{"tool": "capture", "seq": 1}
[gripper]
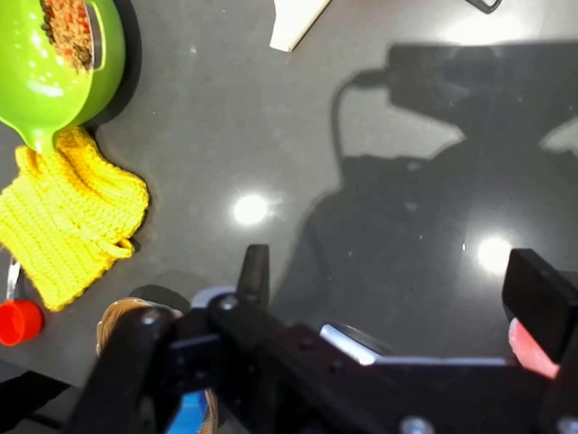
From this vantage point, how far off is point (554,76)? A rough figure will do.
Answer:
Estimated at 37 centimetres.
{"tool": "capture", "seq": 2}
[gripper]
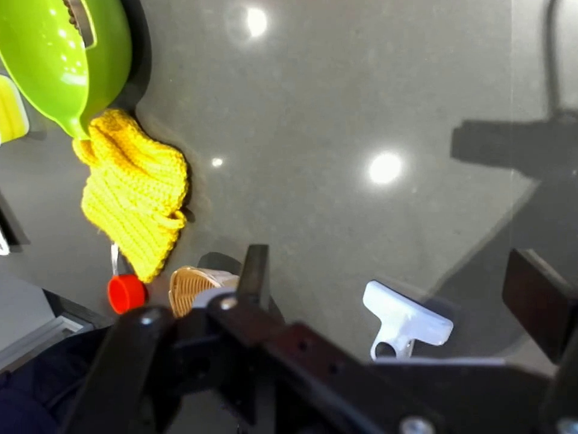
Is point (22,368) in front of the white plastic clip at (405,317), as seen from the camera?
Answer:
no
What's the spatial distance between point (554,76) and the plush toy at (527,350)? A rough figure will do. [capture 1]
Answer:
I'd say 24 centimetres.
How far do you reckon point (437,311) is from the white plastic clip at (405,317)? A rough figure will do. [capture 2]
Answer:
Straight line: 3 centimetres.
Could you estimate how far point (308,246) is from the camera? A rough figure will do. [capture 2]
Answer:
Approximately 49 centimetres.
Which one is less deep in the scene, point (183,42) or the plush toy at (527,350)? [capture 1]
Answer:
the plush toy at (527,350)
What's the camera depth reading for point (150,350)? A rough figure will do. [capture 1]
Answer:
Estimated at 10 centimetres.
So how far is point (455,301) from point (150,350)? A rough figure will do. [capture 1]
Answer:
42 centimetres
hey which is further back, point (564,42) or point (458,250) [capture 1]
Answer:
Point (458,250) is more distant.
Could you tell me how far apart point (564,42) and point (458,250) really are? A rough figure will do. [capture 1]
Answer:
Estimated: 21 centimetres.
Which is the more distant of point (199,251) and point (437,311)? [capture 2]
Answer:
Point (199,251) is the more distant one.
